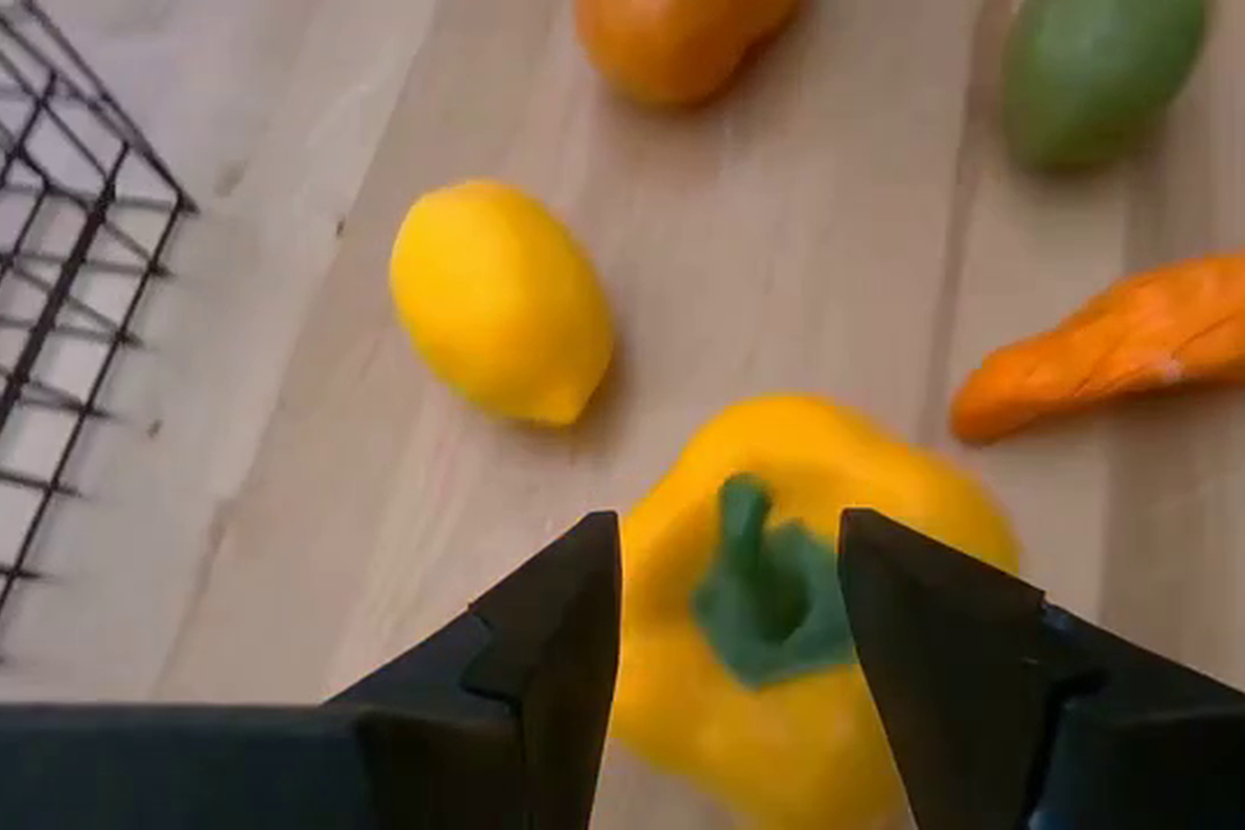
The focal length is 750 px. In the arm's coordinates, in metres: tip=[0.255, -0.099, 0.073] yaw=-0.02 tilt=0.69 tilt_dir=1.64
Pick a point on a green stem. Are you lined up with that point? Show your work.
Green stem: pixel (801, 586)
Spot straight below the gripper: (724, 564)
Offset right in the image ≈ 0.012 m
Offset up in the image ≈ -0.004 m
Image right, in the arm's axes = (cos(yaw), sin(yaw)) = (cos(-0.02), sin(-0.02)) = (1.000, -0.020)
Image up, in the arm's axes = (-sin(yaw), cos(yaw)) = (0.020, 1.000)
Move = offset right * image right + offset up * image up = 0.012 * (1.000, -0.020) + (-0.004) * (0.020, 1.000) = (0.012, -0.004) m
Goal = tip + move = (0.255, -0.099) + (0.012, -0.004) = (0.267, -0.103) m
Distance to move = sqrt(0.012^2 + (-0.004)^2) = 0.013 m
Lined up (within 0.02 m)? 0.013 < 0.02, so yes
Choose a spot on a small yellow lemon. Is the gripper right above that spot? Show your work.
Small yellow lemon: pixel (501, 303)
Spot straight below the gripper: (724, 564)
Offset right in the image ≈ -0.049 m
Offset up in the image ≈ 0.065 m
Image right, in the arm's axes = (cos(yaw), sin(yaw)) = (cos(-0.02), sin(-0.02)) = (1.000, -0.020)
Image up, in the arm's axes = (-sin(yaw), cos(yaw)) = (0.020, 1.000)
Move = offset right * image right + offset up * image up = -0.049 * (1.000, -0.020) + 0.065 * (0.020, 1.000) = (-0.048, 0.066) m
Goal = tip + move = (0.255, -0.099) + (-0.048, 0.066) = (0.207, -0.033) m
Distance to move = sqrt((-0.048)^2 + 0.066^2) = 0.082 m
Lined up (within 0.02 m)? 0.082 >= 0.02, so no
